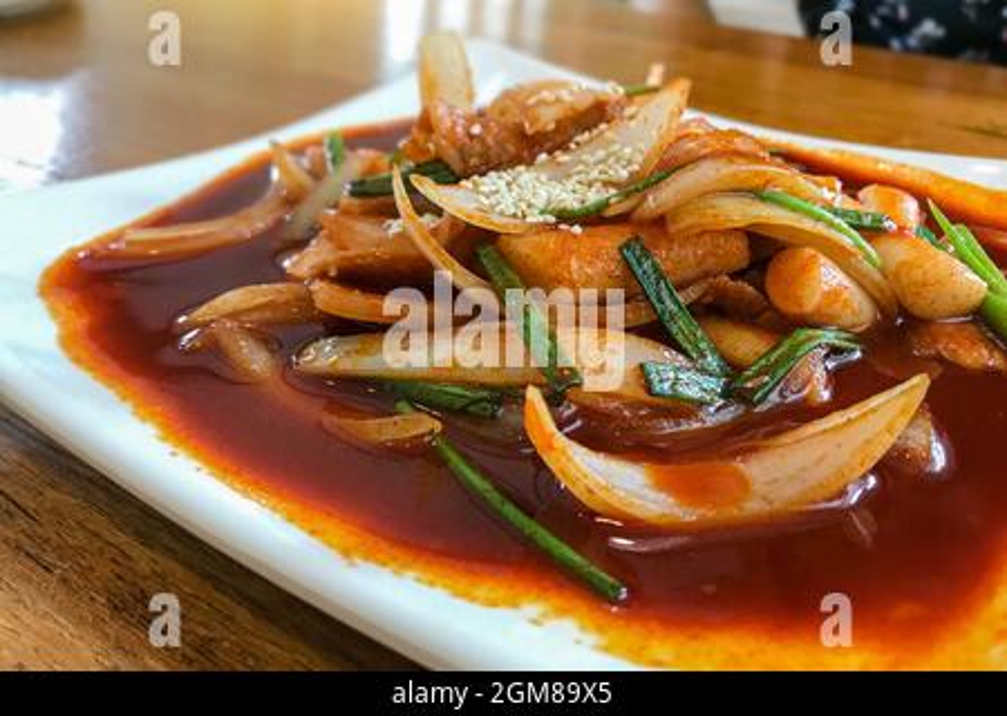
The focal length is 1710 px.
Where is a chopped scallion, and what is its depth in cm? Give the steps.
Location: (788, 361)
Endpoints: (732, 390), (844, 332)
Span in pixels = √((844 − 732)² + (390 − 332)²) = 126 px
Actual span ≈ 2.2 cm
Depth = focal length × actual span ÷ span in pixels = 1710 × 2.2 ÷ 126 = 29.9 cm
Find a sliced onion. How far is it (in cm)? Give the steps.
Location: (735, 475)
Endpoints: (565, 484), (891, 444)
Span in pixels = √((891 − 565)² + (484 − 444)²) = 328 px
Actual span ≈ 5.2 cm
Depth = focal length × actual span ÷ span in pixels = 1710 × 5.2 ÷ 328 = 27.1 cm
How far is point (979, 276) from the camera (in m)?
0.323
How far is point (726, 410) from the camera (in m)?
0.298
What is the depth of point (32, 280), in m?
0.346
